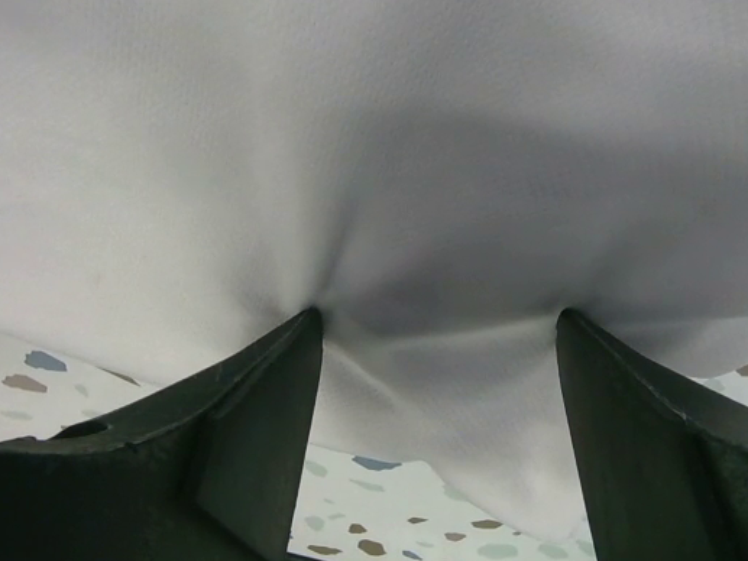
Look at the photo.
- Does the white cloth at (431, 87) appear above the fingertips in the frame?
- yes
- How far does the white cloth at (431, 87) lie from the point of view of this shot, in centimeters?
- 11.2 cm
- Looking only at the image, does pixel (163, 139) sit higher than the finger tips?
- yes
